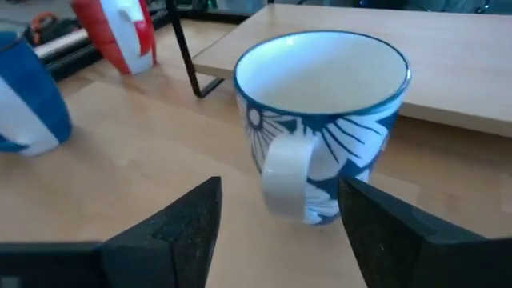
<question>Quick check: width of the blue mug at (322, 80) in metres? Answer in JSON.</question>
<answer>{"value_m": 0.074}</answer>
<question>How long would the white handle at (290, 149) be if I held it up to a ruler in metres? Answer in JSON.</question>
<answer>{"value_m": 0.037}</answer>
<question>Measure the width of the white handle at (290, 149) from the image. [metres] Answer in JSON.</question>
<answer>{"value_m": 0.018}</answer>
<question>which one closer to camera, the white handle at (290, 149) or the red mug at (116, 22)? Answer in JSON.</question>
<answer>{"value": "white handle"}</answer>
